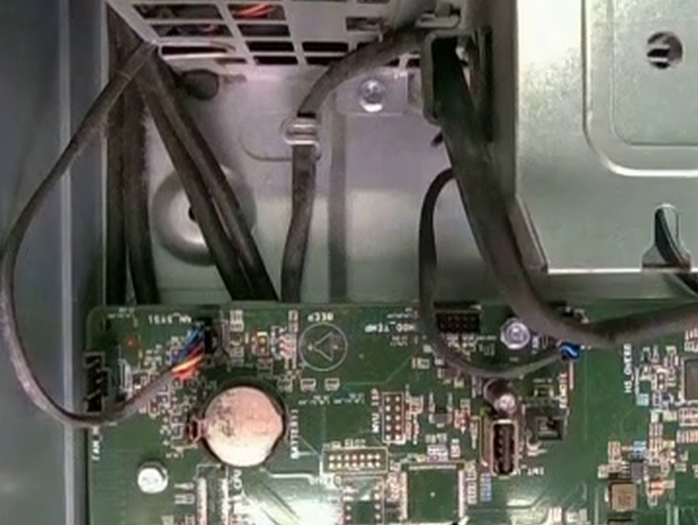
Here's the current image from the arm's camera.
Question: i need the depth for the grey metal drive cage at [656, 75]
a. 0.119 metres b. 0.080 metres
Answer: a.

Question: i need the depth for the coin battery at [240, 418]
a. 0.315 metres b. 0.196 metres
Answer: b.

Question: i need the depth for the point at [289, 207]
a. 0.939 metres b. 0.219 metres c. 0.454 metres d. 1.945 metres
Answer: b.

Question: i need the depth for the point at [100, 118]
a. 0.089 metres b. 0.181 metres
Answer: b.

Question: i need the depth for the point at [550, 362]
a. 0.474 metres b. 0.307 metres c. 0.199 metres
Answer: c.

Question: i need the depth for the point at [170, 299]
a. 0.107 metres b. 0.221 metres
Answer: b.

